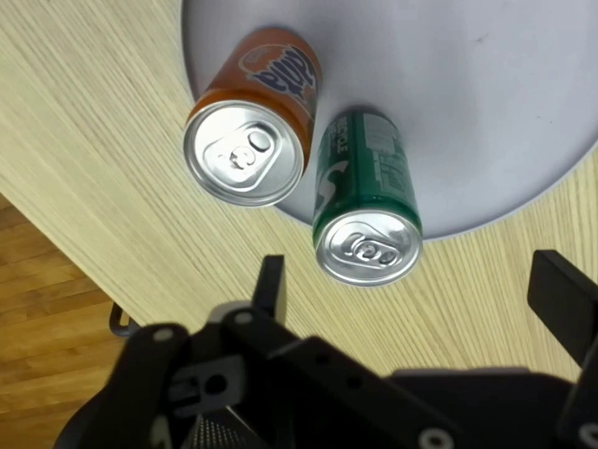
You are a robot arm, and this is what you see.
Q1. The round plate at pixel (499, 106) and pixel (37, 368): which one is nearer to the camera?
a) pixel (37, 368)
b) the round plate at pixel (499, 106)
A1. b) the round plate at pixel (499, 106)

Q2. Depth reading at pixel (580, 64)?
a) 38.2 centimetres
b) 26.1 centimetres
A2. b) 26.1 centimetres

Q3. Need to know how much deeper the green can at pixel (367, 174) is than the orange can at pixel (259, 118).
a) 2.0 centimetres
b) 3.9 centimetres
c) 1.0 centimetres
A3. b) 3.9 centimetres

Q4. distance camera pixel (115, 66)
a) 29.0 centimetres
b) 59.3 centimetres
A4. a) 29.0 centimetres

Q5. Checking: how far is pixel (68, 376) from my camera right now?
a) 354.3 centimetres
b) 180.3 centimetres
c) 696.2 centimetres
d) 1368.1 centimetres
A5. b) 180.3 centimetres

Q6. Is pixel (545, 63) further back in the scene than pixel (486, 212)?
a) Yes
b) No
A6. b) No

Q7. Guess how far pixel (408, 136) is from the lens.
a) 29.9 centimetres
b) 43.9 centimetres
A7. a) 29.9 centimetres

